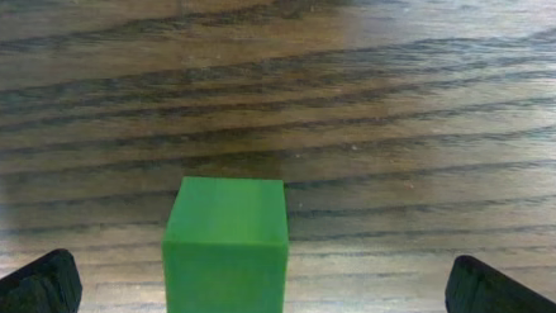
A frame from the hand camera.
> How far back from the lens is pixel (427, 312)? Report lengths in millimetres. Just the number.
128
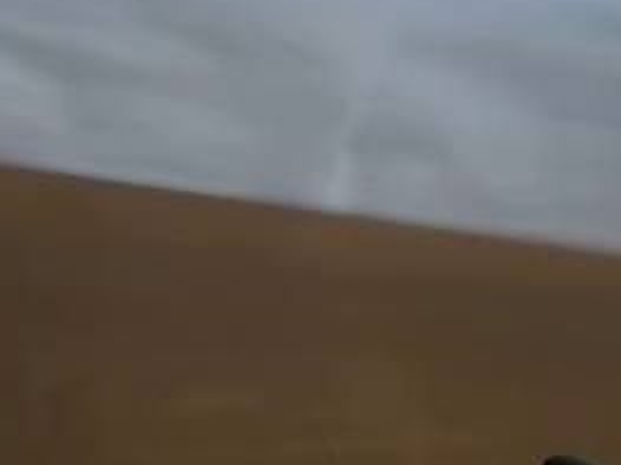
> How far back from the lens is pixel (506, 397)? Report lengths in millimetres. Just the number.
548
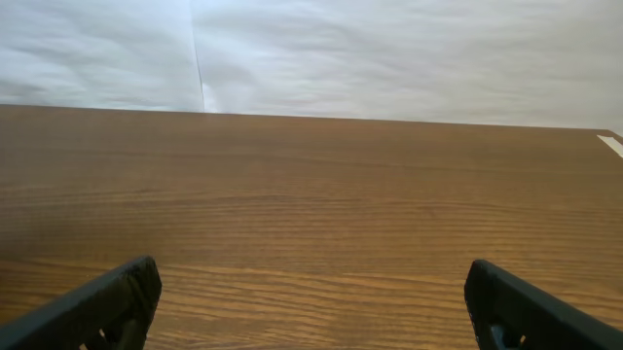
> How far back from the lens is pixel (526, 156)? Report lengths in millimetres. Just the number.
521
